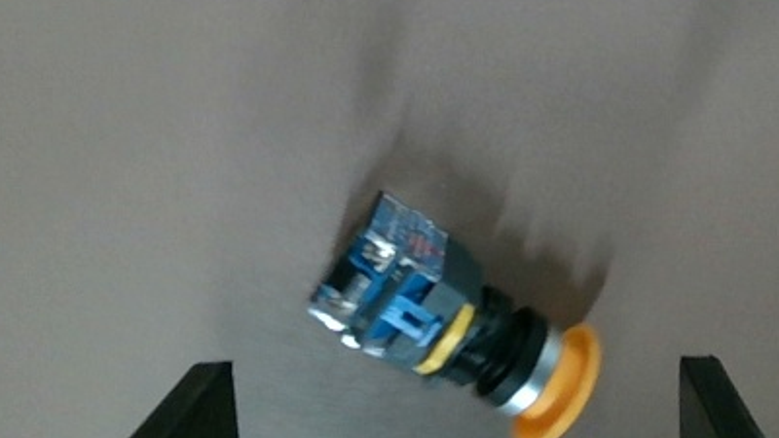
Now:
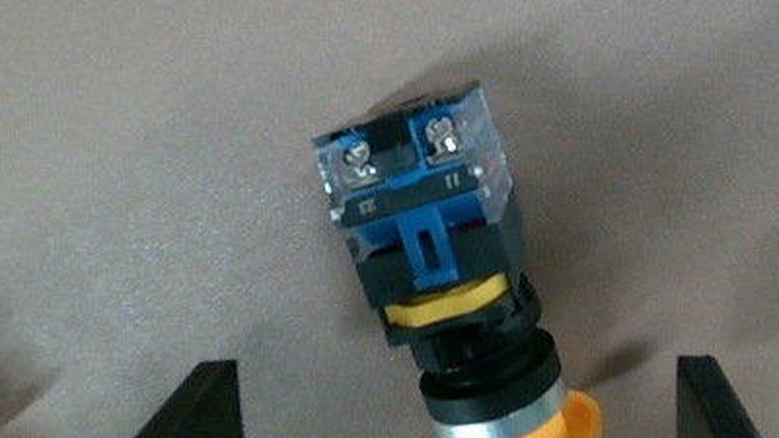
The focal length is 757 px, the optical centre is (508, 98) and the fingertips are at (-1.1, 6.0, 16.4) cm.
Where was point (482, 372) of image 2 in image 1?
[502, 359]
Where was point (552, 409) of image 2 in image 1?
[556, 353]
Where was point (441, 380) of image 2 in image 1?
[485, 380]
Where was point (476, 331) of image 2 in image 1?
[474, 346]
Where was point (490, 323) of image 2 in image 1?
[478, 335]
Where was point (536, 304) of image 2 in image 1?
[505, 299]
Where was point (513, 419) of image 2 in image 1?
[537, 373]
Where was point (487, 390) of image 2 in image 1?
[512, 366]
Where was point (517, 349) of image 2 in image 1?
[510, 333]
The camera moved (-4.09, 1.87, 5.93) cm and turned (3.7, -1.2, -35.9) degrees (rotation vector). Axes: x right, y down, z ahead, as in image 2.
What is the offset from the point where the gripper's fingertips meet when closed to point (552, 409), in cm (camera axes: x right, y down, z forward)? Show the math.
Same point in image 1: (556, 353)
Lens distortion: small
With the camera's turn undone = (556, 353) rotated by (-3.7, 1.2, 35.9) degrees = (395, 389)
Shift in x = 395 - 552 = -157 px
Pixels from centre = 395 - 508 = -113 px
Depth = (focal length * move right - pixels from centre * move ahead) / shift = (757 * (-4.09) - (-113) * 5.93) / (-157) = (-3096.13 - (-670.09)) / (-157) = -2426.04 / (-157) = 15.5 cm
Right of the camera = (x - centre x) * depth / focal length = (552 - 508) * 15.5 / 757 = 0.9 cm
Down from the camera = (y - centre y) * depth / focal length = (409 - 98) * 15.5 / 757 = 6.4 cm
Offset = (right, down, depth) - fingertips = (0.9, 6.4, 15.5) - (-1.1, 6.0, 16.4) = (2.0, 0.4, -0.9) cm
Between the fingers? yes
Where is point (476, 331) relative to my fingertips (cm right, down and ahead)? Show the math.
Same point in image 1: (474, 346)
Lens distortion: small
With the camera's turn undone = (474, 346) rotated by (-3.7, 1.2, 35.9) degrees = (332, 333)
Shift in x = 332 - 476 = -144 px
Pixels from centre = 332 - 508 = -176 px
Depth = (focal length * move right - pixels from centre * move ahead) / shift = (757 * (-4.09) - (-176) * 5.93) / (-144) = (-3096.13 - (-1043.68)) / (-144) = -2052.45 / (-144) = 14.3 cm
Right of the camera = (x - centre x) * depth / focal length = (476 - 508) * 14.3 / 757 = -0.6 cm
Down from the camera = (y - centre y) * depth / focal length = (331 - 98) * 14.3 / 757 = 4.4 cm
Offset = (right, down, depth) - fingertips = (-0.6, 4.4, 14.3) - (-1.1, 6.0, 16.4) = (0.5, -1.6, -2.1) cm
Between the fingers? maybe
